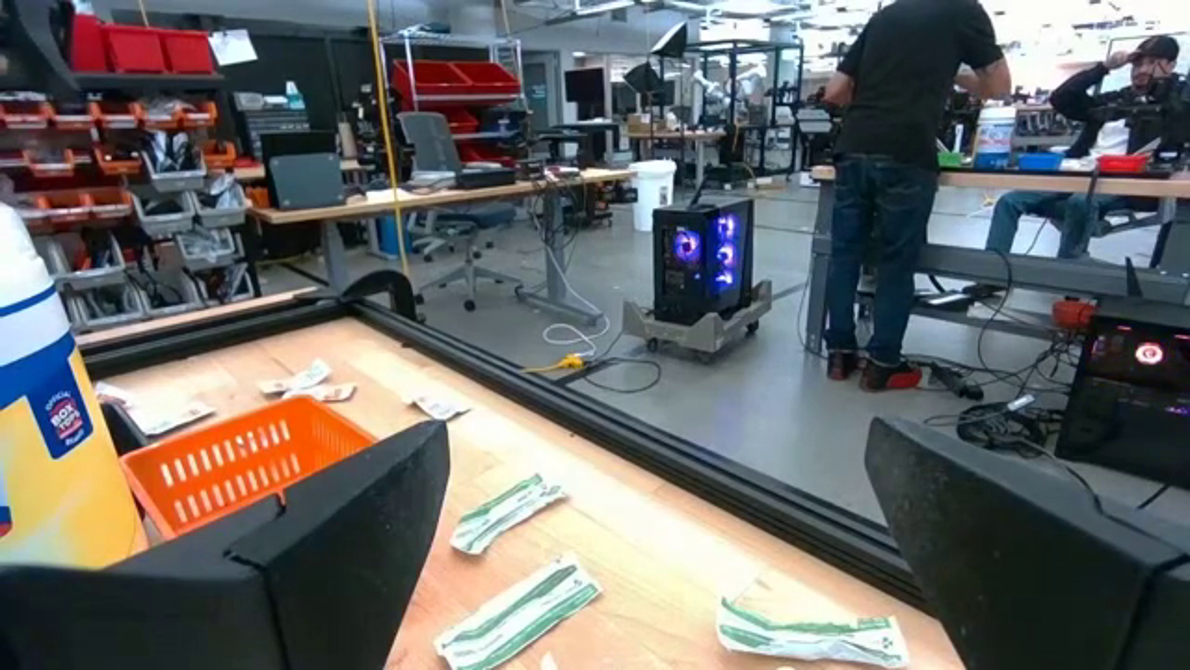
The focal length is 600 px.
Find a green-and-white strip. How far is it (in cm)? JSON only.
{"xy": [865, 641], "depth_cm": 26.3}
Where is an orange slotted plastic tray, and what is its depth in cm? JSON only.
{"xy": [216, 468], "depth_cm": 37.5}
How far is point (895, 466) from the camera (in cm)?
9.8
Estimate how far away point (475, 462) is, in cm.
44.8
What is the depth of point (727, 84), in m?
4.22
